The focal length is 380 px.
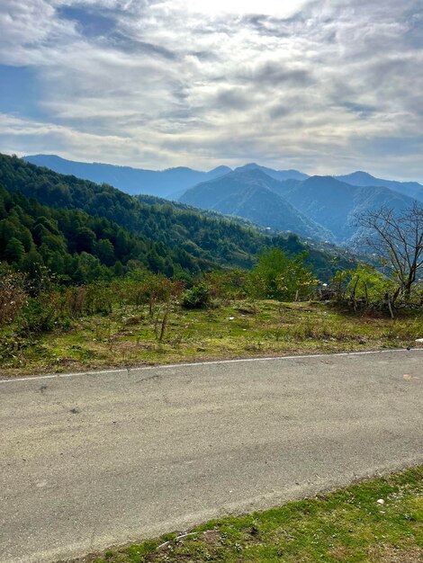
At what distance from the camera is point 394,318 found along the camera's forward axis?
1636cm

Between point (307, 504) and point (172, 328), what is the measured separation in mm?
8363

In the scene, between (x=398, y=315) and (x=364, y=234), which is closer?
(x=398, y=315)

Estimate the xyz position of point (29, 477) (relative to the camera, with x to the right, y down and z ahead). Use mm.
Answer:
(-2502, 2687, 5160)

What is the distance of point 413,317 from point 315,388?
10149 millimetres

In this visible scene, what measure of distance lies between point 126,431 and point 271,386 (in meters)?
3.62

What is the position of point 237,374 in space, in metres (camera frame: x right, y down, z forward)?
(0.63, 2.27, 9.18)

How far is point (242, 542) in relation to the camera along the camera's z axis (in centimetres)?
439

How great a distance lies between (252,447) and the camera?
6309 mm

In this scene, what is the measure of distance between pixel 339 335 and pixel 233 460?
837 centimetres

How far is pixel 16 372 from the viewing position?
27.0ft

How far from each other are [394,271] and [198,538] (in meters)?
18.3

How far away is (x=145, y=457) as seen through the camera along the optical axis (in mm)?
5773

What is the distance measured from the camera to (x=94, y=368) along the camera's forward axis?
881cm

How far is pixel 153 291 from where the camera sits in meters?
17.1

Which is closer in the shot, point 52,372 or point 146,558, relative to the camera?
point 146,558

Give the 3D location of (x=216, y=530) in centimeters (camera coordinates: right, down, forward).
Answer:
(6, 302, 456)

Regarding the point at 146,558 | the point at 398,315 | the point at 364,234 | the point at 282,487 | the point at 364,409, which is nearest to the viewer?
the point at 146,558

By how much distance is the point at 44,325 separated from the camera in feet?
37.2

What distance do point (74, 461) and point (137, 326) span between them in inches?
301

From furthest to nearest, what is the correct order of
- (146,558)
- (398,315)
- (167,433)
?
1. (398,315)
2. (167,433)
3. (146,558)

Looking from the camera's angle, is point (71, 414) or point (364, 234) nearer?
point (71, 414)

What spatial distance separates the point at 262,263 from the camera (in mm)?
33000
